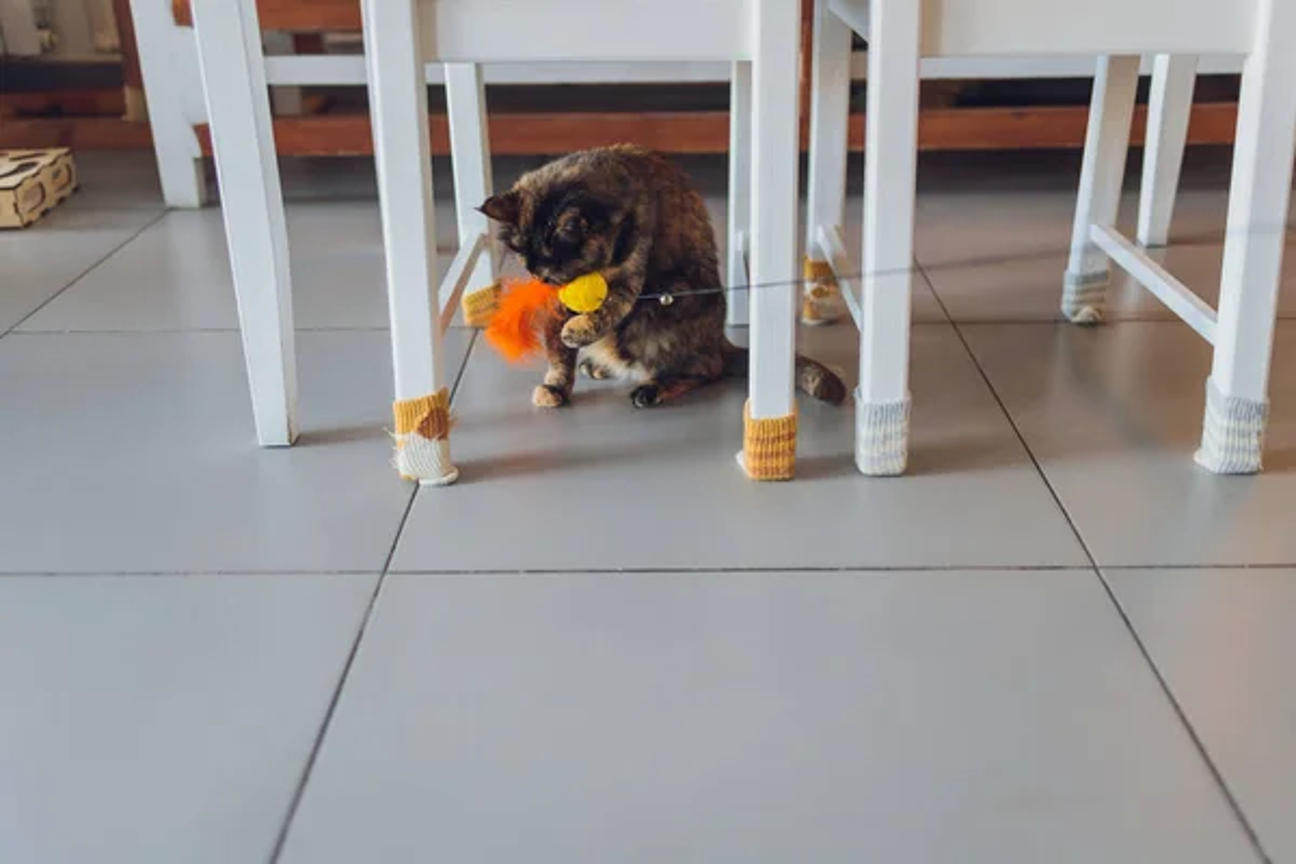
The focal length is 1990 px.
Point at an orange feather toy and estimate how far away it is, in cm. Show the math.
Pixel: (521, 318)
Edge pixels: (504, 357), (538, 281)
Size in the image = √((538 - 504)² + (357 - 281)²) = 83 px
True size ≈ 8.9 cm
Depth = focal length · true size / size in the image = 1990 · 8.9 / 83 = 213.4 cm
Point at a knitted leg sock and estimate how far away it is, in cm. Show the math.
Pixel: (424, 439)
Edge pixels: (422, 398), (428, 484)
Size in the image = √((428 - 422)² + (484 - 398)²) = 86 px
True size ≈ 8.5 cm
Depth = focal length · true size / size in the image = 1990 · 8.5 / 86 = 196.7 cm
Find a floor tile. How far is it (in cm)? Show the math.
Pixel: (705, 493)
Edge pixels: (420, 500), (1042, 487)
Size in the image = √((1042 - 420)² + (500 - 487)²) = 622 px
True size ≈ 61.0 cm
Depth = focal length · true size / size in the image = 1990 · 61.0 / 622 = 195.2 cm
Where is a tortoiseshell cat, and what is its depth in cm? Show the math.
Pixel: (636, 262)
Edge pixels: (536, 171), (826, 400)
Size in the image = √((826 - 536)² + (400 - 171)²) = 370 px
True size ≈ 38.5 cm
Depth = focal length · true size / size in the image = 1990 · 38.5 / 370 = 207.1 cm
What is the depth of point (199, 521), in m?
1.912
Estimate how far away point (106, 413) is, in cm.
215.5
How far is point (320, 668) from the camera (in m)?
1.698
